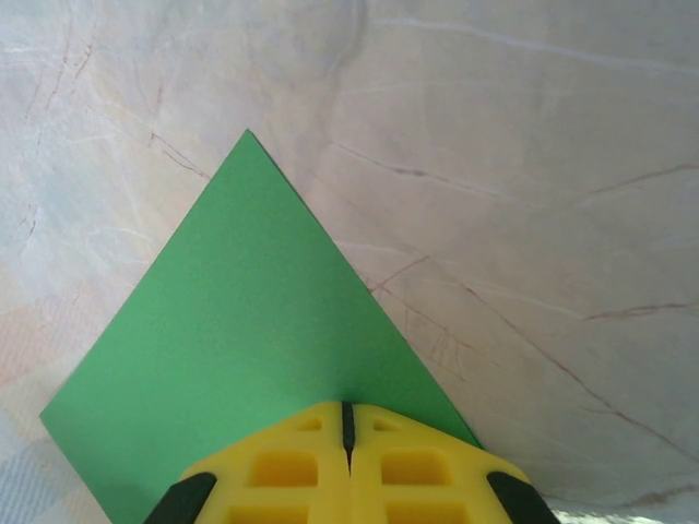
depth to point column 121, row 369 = 0.145 m
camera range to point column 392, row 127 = 0.064 m
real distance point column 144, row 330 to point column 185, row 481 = 0.076 m
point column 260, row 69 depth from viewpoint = 0.072 m
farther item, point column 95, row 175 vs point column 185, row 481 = point column 95, row 175
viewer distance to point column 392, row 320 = 0.077 m
